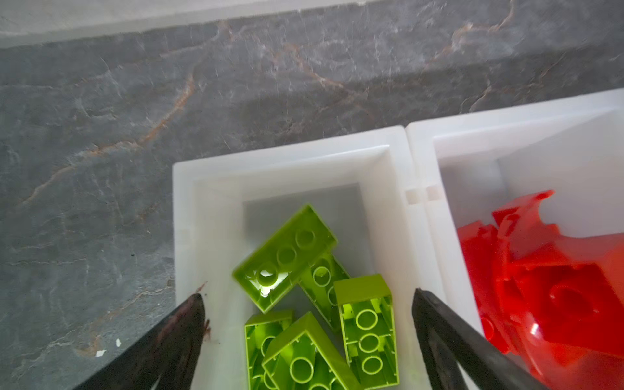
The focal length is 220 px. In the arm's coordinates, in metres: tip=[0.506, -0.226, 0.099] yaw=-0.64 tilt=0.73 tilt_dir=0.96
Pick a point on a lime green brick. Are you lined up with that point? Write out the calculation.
Lime green brick: at (267, 275)
Going straight down, the gripper lands at: (311, 288)
Offset right in the image ≈ -0.026 m
Offset up in the image ≈ 0.009 m
Image right, in the arm's axes = (cos(yaw), sin(yaw)) = (cos(-0.64), sin(-0.64)) = (0.802, -0.597)
Image up, in the arm's axes = (-sin(yaw), cos(yaw)) = (0.597, 0.802)
Move = offset right * image right + offset up * image up = -0.026 * (0.802, -0.597) + 0.009 * (0.597, 0.802) = (-0.015, 0.023) m
New position = tip + move = (0.506, -0.226) + (-0.015, 0.023) = (0.491, -0.203) m
Distance to move = sqrt((-0.015)^2 + 0.023^2) = 0.027 m
Lined up (within 0.02 m)? 0.027 >= 0.02, so no
